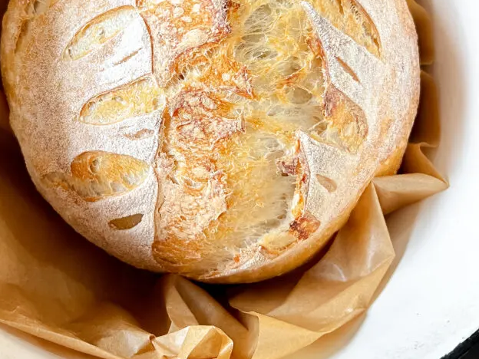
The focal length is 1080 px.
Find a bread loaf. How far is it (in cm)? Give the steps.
Pixel: (209, 76)
Edge pixels: (4, 35), (413, 116)
Size in pixels = √((413 − 4)² + (116 − 35)²) = 417 px
Actual size ≈ 20.0 cm
Depth = focal length × actual size / size in pixels = 1080 × 20.0 / 417 = 51.8 cm
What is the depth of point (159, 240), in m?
0.534
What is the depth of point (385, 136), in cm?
53.8
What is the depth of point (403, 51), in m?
0.543
